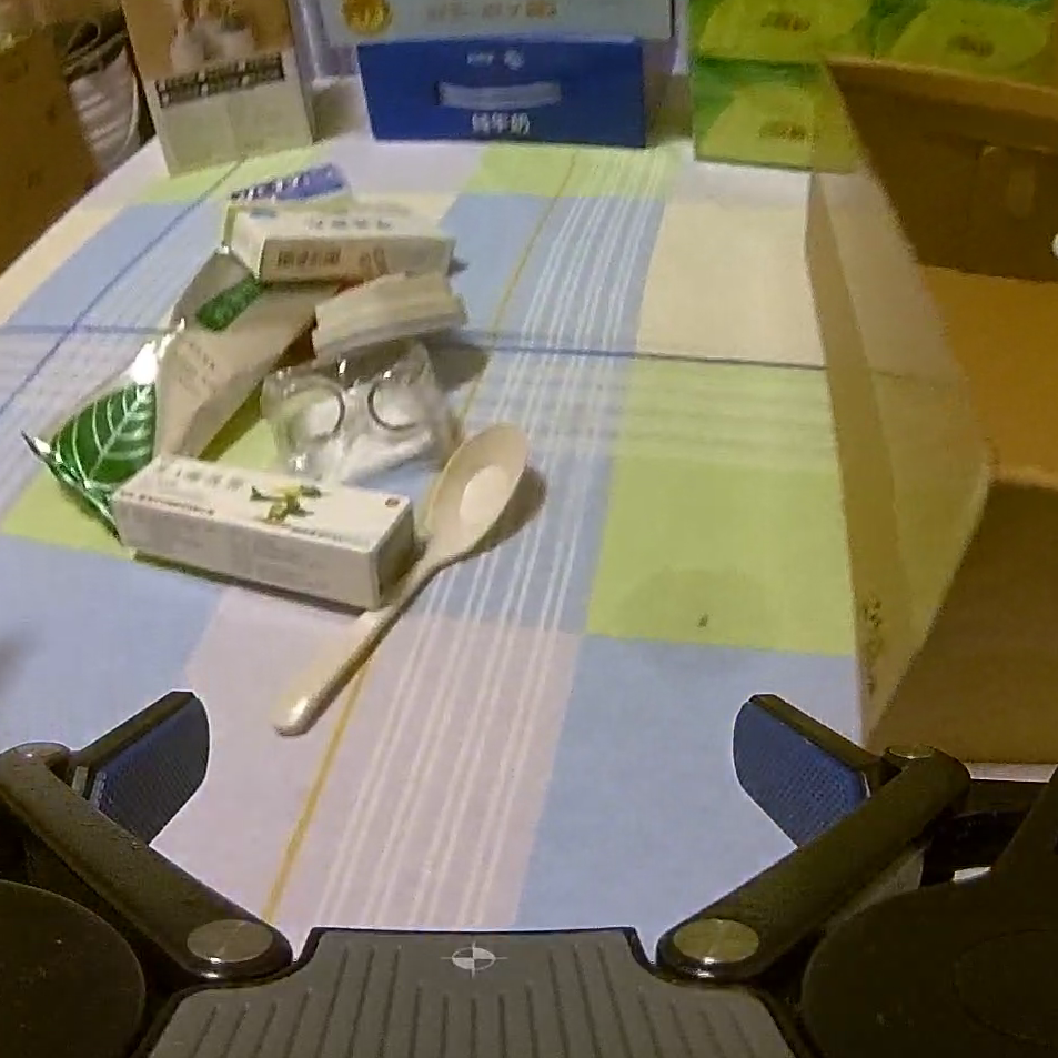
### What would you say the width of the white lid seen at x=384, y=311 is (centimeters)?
approx. 3.2 cm

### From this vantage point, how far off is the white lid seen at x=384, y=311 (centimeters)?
approx. 37.4 cm

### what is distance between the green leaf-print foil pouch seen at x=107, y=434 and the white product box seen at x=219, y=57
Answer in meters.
approx. 0.391 m

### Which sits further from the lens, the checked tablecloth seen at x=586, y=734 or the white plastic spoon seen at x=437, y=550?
the white plastic spoon

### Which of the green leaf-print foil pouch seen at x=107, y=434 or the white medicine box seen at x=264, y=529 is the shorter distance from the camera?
the white medicine box

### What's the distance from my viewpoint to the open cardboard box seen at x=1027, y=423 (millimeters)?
approx. 341 mm

